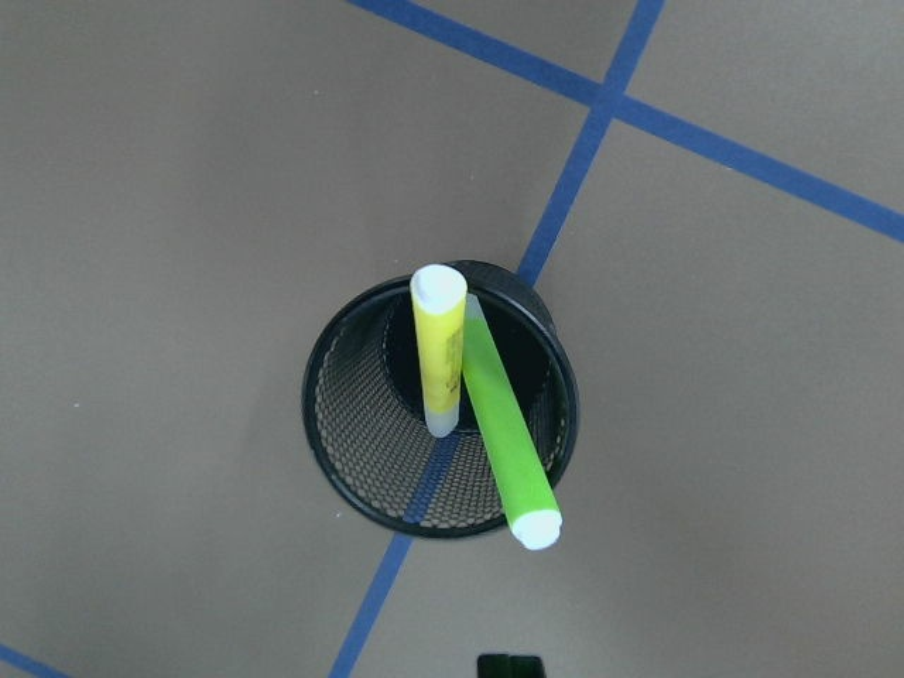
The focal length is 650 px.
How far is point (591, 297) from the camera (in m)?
0.291
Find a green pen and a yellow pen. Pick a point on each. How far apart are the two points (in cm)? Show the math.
Green pen: pixel (528, 500), depth ≈ 18.6 cm
Yellow pen: pixel (438, 286), depth ≈ 18.1 cm
Difference in the image plane ≈ 6.6 cm
Depth difference = 18.6 - 18.1 = 0.5 cm
Distance = sqrt(difference in the image plane^2 + depth difference^2) = sqrt(6.6^2 + 0.5^2) = 6.6 cm
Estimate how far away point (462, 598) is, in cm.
32.8
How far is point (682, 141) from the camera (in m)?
0.273
